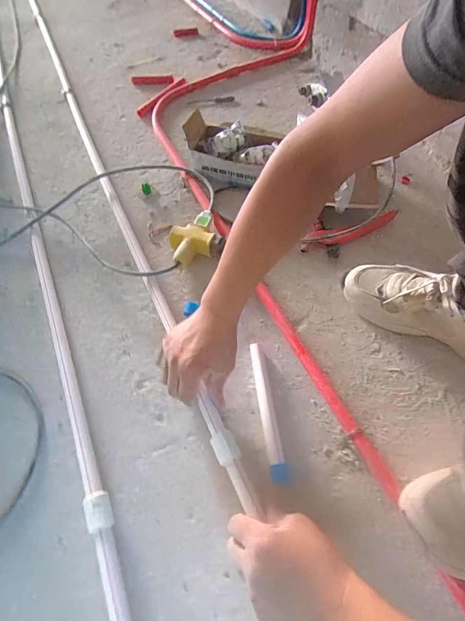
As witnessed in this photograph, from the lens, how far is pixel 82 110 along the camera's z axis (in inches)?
38.76

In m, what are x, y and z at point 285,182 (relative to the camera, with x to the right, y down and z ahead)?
(0.058, -0.138, 0.370)

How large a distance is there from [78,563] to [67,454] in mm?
127

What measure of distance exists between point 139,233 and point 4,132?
57.6 centimetres

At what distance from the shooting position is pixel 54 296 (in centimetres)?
61.2

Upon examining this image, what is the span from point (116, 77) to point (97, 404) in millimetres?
1020

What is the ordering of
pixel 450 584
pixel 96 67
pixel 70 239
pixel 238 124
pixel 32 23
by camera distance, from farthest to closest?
pixel 32 23 > pixel 96 67 > pixel 238 124 > pixel 70 239 > pixel 450 584

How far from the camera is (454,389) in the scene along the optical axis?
506 mm

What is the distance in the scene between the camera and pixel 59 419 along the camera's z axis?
1.600 ft

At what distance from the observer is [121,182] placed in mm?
771

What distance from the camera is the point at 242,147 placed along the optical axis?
762 millimetres

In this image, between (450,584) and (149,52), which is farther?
(149,52)

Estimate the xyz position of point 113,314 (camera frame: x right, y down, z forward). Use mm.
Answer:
(-205, 6, 591)

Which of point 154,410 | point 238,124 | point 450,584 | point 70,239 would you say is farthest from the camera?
point 238,124

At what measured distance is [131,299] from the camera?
0.606 m

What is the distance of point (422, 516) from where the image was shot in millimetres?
373

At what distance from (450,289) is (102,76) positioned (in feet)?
3.819

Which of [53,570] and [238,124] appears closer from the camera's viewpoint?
[53,570]

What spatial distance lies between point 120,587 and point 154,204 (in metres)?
0.651

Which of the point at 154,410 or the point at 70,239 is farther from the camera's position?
the point at 70,239

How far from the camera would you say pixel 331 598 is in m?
0.303

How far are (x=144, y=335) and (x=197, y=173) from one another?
39.1 cm

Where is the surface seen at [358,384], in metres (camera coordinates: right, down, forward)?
(0.189, 0.111, 0.516)
